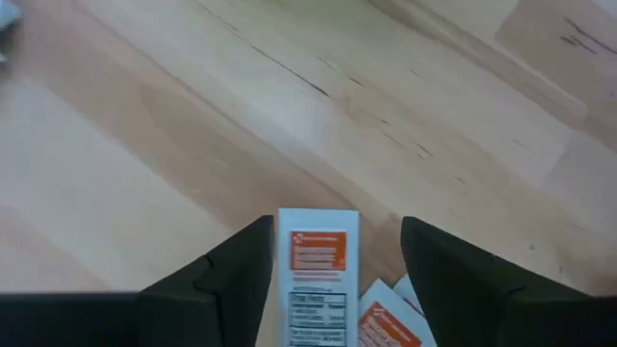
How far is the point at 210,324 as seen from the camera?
0.056m

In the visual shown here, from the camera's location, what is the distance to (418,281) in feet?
0.306

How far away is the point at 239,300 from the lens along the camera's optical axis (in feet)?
0.232

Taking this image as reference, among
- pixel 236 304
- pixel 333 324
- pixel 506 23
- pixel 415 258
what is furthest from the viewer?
pixel 506 23

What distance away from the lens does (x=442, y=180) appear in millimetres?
133

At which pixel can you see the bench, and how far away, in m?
[174,145], 0.131 m

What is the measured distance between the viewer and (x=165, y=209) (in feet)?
0.419

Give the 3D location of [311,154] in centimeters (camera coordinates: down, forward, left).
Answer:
(-0.8, 13.3, -0.1)

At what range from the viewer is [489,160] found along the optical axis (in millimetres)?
135

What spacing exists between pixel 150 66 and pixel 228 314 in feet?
0.380

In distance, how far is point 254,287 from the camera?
0.271 feet

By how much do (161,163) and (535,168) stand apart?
159 millimetres

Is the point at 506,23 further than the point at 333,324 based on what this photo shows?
Yes

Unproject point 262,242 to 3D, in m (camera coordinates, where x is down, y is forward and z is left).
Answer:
(0.020, 0.088, 0.013)

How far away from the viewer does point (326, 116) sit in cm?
13.5

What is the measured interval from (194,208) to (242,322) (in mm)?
66

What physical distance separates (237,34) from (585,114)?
0.159 metres

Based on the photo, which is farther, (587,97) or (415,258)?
(587,97)
